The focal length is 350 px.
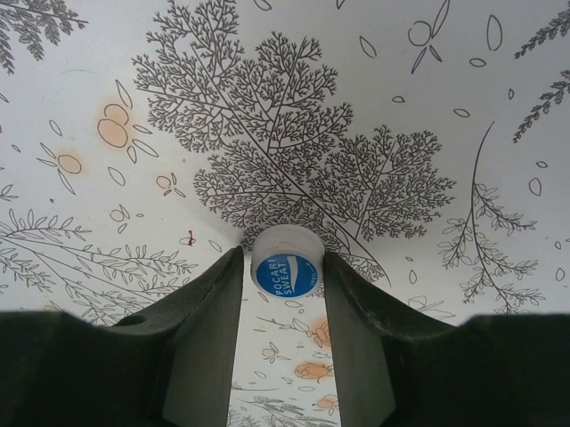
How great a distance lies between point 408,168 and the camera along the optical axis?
0.414 ft

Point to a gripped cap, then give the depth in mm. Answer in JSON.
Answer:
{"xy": [287, 269], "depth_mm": 137}

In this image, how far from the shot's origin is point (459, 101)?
11.2cm

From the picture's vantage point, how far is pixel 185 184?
0.14 m

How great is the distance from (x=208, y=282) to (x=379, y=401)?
0.06 meters

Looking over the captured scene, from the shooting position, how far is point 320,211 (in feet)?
0.46

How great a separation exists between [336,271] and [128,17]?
0.10m

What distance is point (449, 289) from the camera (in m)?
0.16

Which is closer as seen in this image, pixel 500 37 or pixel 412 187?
pixel 500 37

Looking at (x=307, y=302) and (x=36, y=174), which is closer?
(x=36, y=174)

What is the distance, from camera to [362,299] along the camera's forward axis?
0.297 feet

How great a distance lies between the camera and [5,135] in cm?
12.7

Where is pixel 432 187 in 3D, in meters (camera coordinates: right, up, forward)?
(0.054, 0.009, 0.130)

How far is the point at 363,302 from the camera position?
0.09 metres

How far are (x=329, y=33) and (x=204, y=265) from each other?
108mm

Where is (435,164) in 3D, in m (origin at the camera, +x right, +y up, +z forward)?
(0.053, 0.017, 0.125)

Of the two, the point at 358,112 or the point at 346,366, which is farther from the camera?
the point at 358,112

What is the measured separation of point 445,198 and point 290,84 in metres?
0.07
